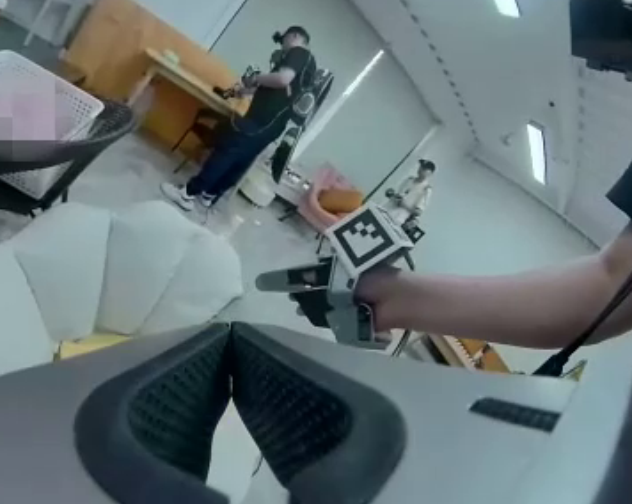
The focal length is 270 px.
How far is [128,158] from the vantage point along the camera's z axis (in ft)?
5.601

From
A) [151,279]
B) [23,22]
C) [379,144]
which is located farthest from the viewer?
[379,144]

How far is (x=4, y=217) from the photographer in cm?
67.7

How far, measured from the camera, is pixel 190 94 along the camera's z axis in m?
2.295

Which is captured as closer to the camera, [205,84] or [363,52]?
[205,84]

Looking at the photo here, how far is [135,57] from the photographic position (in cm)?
180.1

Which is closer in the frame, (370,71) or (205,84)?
(205,84)

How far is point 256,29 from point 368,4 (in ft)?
5.020

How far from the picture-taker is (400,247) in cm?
30.8

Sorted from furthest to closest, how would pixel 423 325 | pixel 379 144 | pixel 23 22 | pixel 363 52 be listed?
1. pixel 379 144
2. pixel 363 52
3. pixel 23 22
4. pixel 423 325

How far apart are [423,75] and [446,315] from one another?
15.171ft

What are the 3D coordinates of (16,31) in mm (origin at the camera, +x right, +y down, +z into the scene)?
(-2401, -1799, 831)

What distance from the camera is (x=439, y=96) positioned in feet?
13.435

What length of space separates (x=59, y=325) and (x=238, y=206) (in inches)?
95.92

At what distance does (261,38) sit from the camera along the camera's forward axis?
2499 millimetres

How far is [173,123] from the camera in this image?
2.414 m

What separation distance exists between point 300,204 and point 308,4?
101.05 inches

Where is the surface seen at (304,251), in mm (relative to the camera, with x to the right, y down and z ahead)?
(-135, -8, 3361)

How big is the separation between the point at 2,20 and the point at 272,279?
321.9 cm

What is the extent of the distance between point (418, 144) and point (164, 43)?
4.479 metres

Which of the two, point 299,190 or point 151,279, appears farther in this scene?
point 299,190

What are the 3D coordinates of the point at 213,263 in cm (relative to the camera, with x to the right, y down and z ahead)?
(-30.0, 4.2, 77.7)

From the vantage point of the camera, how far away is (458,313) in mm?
317
